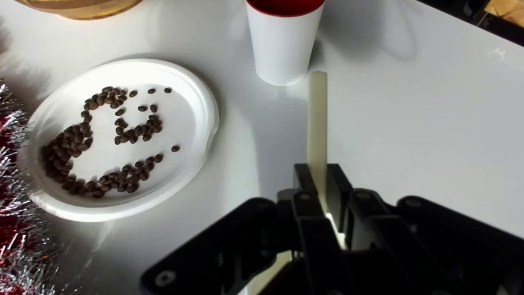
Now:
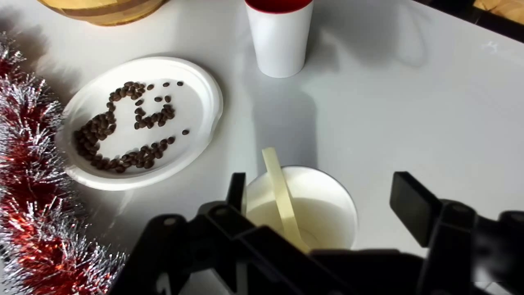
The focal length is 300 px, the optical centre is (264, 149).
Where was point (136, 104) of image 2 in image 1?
[116, 114]
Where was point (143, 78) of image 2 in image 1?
[125, 83]
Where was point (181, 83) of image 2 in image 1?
[169, 90]
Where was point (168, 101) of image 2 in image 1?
[154, 111]
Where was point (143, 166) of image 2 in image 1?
[126, 190]
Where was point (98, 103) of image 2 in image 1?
[71, 112]
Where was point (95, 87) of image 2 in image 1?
[67, 92]
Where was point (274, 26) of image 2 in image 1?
[277, 30]
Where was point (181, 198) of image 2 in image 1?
[172, 228]
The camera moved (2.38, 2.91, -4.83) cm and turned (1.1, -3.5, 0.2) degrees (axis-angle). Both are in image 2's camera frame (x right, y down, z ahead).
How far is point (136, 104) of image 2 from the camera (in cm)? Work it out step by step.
Match in image 1: (116, 114)
Lens distortion: small
With the camera's turn undone = (116, 114) rotated by (-1.1, 3.5, -0.2) degrees = (138, 121)
Shift in y = 121 − 104 = 17 px
Pixels from centre = 121 − 149 = -28 px
Depth = (focal length × move down − pixels from centre × move ahead) ÷ shift = (300 × 2.91 − (-28) × (-4.83)) ÷ 17 = (873 − 135.24) ÷ 17 = 737.76 ÷ 17 = 43.4 cm
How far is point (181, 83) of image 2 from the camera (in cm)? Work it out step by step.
Match in image 1: (169, 90)
Lens distortion: small
With the camera's turn undone = (169, 90) rotated by (-1.1, 3.5, -0.2) degrees = (189, 97)
Shift in y = 97 − 83 = 14 px
Pixels from centre = 97 − 149 = -52 px
Depth = (focal length × move down − pixels from centre × move ahead) ÷ shift = (300 × 2.91 − (-52) × (-4.83)) ÷ 14 = (873 − 251.16) ÷ 14 = 621.84 ÷ 14 = 44.4 cm
